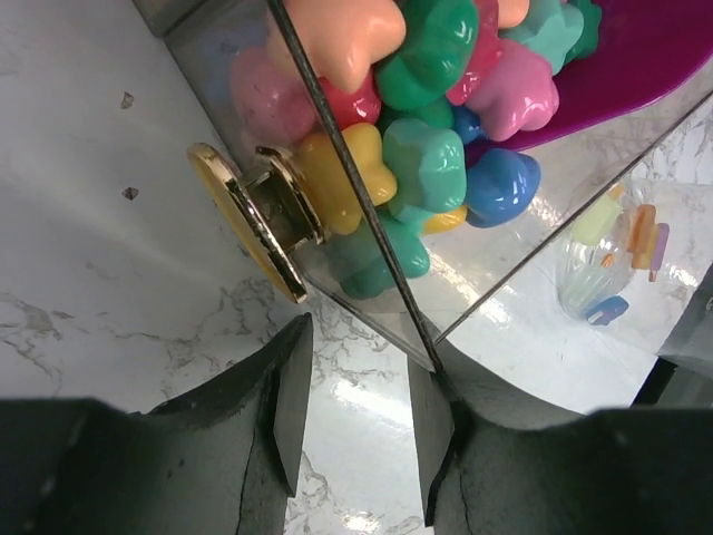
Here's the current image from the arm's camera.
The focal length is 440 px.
how about point (x=583, y=122), is it farther than 200 millimeters from the camera
A) Yes
B) No
B)
What is the range offset of point (x=441, y=292) behind point (x=428, y=69)?
A) 165 millimeters
B) 86 millimeters
C) 23 millimeters
D) 45 millimeters
B)
Which one is deeper in the image, point (x=235, y=49) or point (x=234, y=421)?
A) point (x=234, y=421)
B) point (x=235, y=49)
B)
Is point (x=214, y=394) less than 43 millimeters away from where the picture was taken?
A) Yes
B) No
B)
I'd like to know the distance between point (x=442, y=169) and point (x=441, y=292).
A) 88 millimeters
B) 150 millimeters
C) 52 millimeters
D) 256 millimeters
A)
Point (x=442, y=169) — depth?
A) 102 millimeters
B) 62 millimeters
C) 166 millimeters
A)
